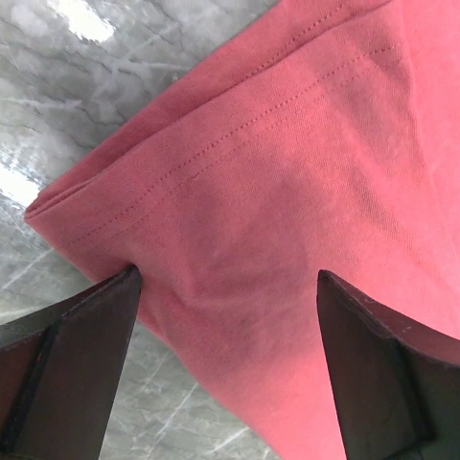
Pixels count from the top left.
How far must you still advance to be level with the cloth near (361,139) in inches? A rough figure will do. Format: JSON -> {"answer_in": 2}
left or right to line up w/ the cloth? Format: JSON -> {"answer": "right"}
